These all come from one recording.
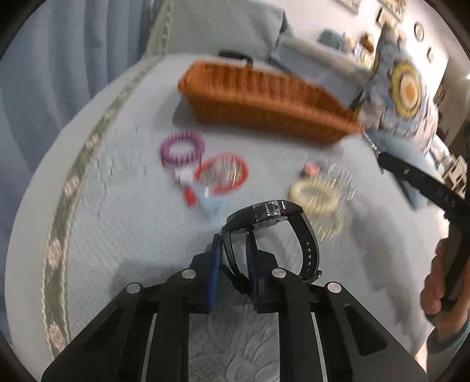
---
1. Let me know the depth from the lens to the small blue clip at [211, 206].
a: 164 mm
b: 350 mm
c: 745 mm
a
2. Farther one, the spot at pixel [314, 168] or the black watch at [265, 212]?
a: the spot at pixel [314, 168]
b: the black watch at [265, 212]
a
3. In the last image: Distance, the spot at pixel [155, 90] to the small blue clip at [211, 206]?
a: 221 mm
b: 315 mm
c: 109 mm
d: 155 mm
b
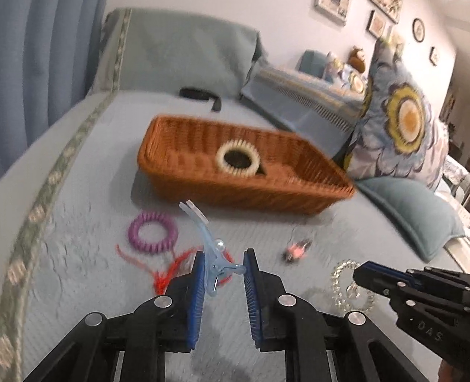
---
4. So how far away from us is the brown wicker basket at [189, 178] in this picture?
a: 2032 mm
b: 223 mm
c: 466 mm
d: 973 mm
b
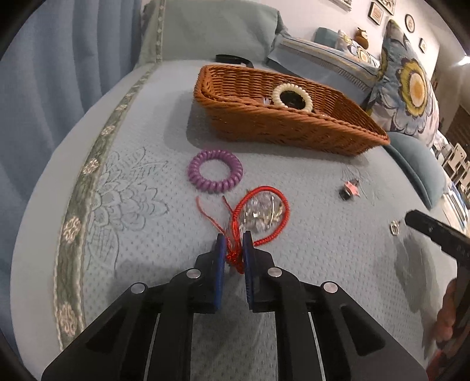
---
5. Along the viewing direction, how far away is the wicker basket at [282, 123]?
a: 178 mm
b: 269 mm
a
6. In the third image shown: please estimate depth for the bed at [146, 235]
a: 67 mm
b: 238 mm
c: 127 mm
c
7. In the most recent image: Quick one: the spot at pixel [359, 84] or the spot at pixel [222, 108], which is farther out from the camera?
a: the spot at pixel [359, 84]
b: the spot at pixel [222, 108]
a
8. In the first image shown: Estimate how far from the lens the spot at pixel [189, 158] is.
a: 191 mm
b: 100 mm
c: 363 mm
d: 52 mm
a
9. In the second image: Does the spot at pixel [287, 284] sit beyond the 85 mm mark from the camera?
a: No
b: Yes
b
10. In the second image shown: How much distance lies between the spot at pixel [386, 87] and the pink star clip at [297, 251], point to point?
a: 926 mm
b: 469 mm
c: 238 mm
b
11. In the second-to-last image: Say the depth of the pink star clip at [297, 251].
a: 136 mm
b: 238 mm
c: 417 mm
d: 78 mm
b
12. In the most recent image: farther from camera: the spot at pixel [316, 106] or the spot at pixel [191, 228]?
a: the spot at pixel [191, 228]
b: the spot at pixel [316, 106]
b
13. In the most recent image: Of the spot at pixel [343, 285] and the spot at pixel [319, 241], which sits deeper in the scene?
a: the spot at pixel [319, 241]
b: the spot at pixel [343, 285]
a
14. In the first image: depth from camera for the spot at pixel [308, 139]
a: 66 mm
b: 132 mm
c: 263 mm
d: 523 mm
c
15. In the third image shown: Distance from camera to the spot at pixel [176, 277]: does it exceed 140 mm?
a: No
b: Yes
a
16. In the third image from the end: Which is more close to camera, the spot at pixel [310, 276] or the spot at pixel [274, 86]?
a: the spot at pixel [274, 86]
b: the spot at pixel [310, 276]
b
